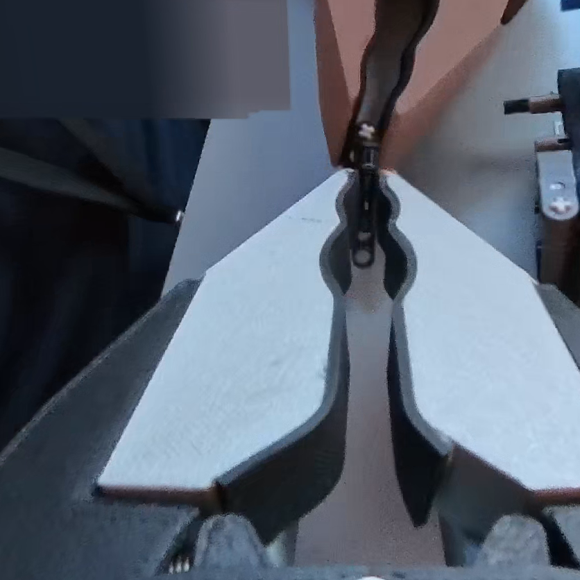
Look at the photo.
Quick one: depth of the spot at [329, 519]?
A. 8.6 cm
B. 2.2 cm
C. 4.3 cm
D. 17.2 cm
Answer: D
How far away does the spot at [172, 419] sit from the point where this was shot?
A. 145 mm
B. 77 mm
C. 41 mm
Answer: B
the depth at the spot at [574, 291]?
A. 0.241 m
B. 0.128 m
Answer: B
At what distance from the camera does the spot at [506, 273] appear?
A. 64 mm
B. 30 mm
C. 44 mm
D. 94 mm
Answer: D
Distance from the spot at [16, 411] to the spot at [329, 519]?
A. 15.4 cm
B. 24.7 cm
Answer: A
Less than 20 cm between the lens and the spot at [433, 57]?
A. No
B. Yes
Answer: B
